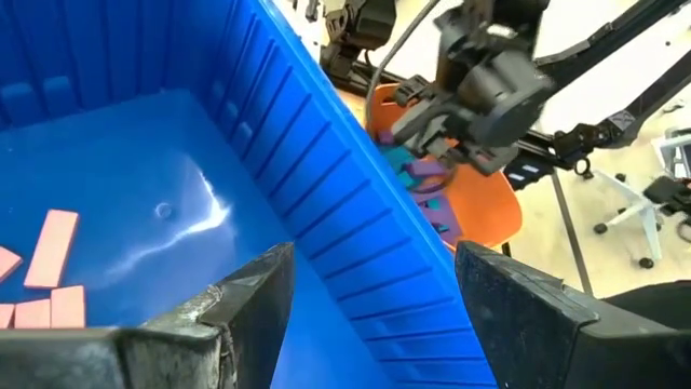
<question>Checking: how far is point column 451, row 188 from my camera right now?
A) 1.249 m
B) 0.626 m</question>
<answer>B)</answer>
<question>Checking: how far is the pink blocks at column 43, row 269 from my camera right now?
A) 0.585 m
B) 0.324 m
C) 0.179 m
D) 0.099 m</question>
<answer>B)</answer>
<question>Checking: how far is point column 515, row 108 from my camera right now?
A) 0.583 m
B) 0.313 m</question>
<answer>B)</answer>
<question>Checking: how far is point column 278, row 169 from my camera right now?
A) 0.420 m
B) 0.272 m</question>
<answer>A)</answer>
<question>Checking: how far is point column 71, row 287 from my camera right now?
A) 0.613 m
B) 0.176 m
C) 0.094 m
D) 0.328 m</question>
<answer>D)</answer>
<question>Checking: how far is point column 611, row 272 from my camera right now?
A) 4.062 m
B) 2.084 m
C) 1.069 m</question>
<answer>B)</answer>
